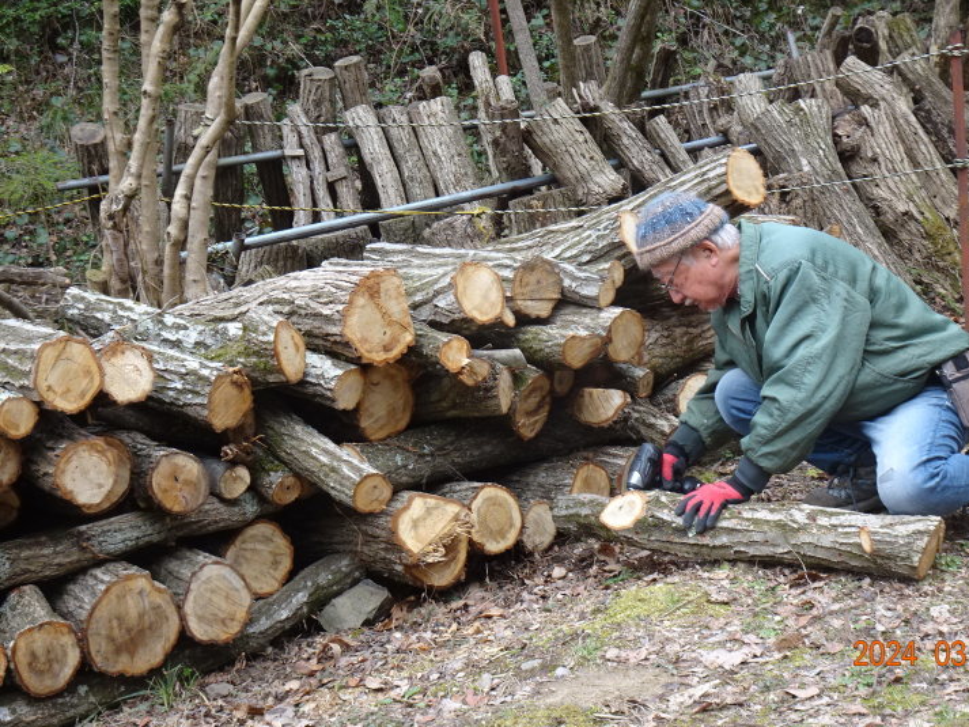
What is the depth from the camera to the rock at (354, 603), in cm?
466.0
